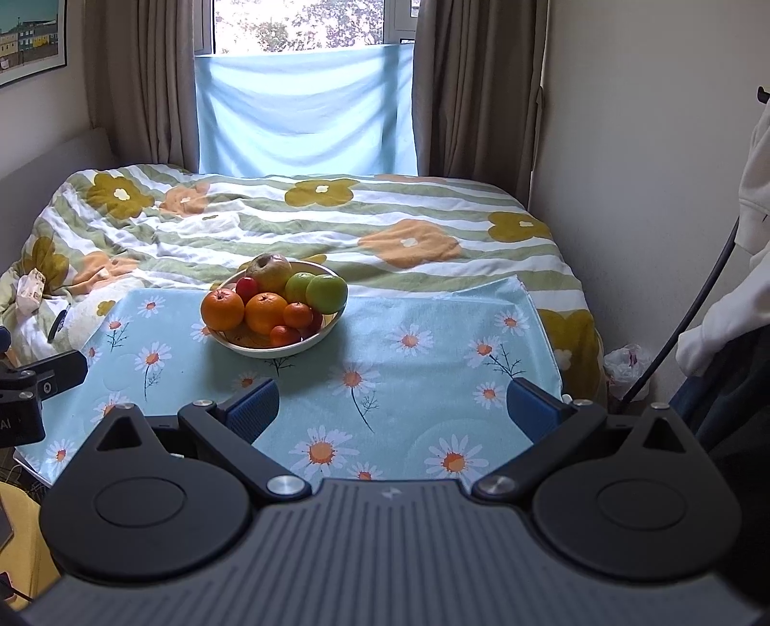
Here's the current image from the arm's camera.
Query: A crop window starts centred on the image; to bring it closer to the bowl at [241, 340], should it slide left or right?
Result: left
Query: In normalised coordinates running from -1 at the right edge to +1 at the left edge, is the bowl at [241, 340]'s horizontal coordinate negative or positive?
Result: positive
